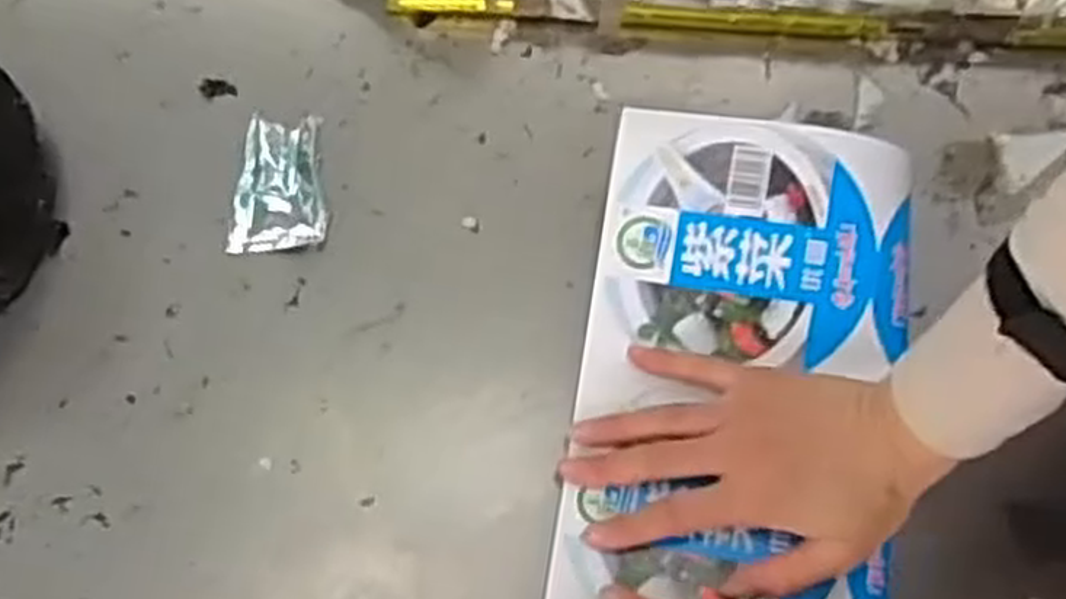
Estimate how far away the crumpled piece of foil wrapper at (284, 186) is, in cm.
59.7
